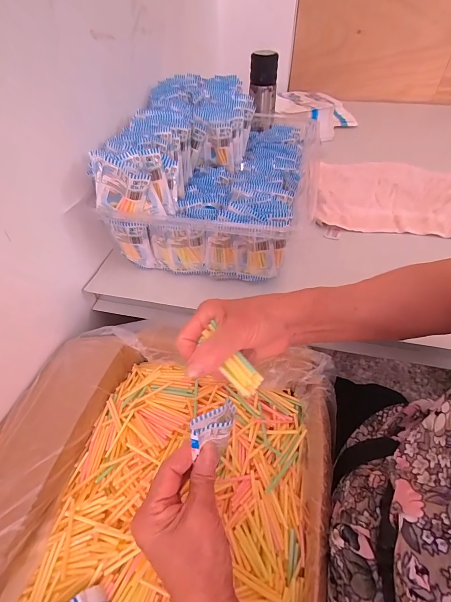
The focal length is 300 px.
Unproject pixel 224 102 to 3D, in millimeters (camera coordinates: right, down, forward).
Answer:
(-3, -382, 585)

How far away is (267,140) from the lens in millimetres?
646

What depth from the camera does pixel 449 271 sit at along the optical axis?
1.026 ft

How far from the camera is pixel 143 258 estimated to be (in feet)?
1.692

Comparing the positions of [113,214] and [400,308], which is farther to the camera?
[113,214]

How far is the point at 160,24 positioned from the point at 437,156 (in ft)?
4.016

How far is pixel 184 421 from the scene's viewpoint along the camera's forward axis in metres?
0.387

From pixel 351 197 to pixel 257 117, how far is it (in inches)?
11.22

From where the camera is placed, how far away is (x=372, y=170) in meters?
0.673

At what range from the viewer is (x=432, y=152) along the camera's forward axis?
4.396 ft

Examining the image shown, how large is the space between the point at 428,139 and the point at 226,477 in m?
1.553

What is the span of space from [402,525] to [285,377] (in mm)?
191

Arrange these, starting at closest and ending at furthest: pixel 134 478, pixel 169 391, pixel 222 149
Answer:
pixel 134 478 → pixel 169 391 → pixel 222 149

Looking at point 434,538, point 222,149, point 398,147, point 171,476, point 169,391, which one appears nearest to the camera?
point 434,538

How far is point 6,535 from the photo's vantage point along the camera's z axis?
27.6 centimetres

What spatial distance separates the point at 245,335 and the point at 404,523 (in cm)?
16.9

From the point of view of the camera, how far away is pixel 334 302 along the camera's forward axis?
0.967 feet

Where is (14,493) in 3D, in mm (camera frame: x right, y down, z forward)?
(-210, 192, 303)

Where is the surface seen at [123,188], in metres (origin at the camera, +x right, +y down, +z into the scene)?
(-0.137, -0.151, 0.411)

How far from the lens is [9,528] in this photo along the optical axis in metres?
0.280

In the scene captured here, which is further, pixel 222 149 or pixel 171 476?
pixel 222 149

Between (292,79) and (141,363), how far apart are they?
123.1 cm

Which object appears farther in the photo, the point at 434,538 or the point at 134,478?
the point at 134,478
